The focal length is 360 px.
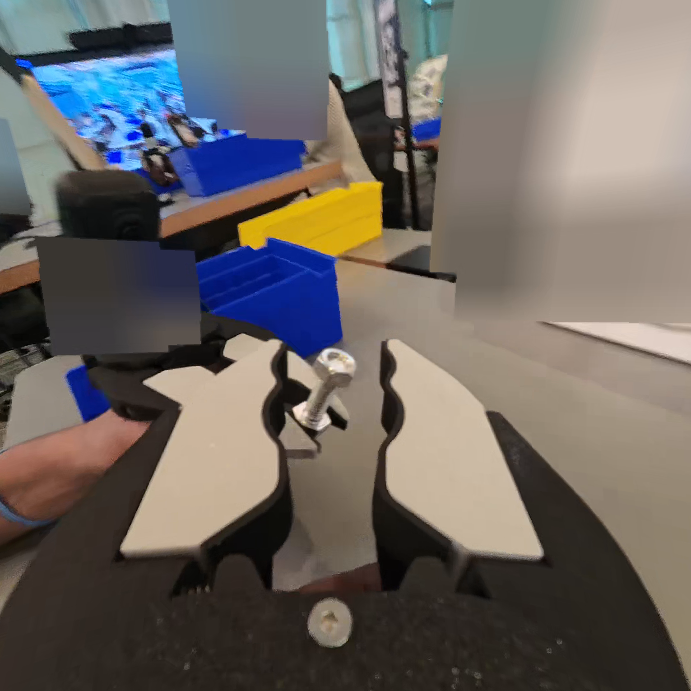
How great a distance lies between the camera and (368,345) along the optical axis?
43.9 cm

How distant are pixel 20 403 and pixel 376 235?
2.246ft

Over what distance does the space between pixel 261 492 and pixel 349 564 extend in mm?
185

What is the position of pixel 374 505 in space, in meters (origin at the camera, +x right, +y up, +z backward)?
(0.006, -0.034, -0.074)

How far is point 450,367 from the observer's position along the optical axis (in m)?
0.369

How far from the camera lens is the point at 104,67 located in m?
3.064

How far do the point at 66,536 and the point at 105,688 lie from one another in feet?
0.098

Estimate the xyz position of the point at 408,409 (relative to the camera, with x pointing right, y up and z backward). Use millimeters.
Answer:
(16, -17, -93)

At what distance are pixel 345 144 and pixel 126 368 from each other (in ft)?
4.405

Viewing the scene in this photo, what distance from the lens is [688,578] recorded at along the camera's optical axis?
0.179 meters

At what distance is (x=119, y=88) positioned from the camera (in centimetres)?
316.1

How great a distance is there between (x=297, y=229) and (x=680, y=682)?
695mm

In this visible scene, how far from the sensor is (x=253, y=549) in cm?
6.7

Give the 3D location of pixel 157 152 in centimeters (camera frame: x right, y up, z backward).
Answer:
(-60.7, 61.5, -120.5)

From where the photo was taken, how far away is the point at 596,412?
28.3cm

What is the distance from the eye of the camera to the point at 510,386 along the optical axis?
326 millimetres

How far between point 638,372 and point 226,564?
36.6 cm

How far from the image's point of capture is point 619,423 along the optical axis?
27.0 cm
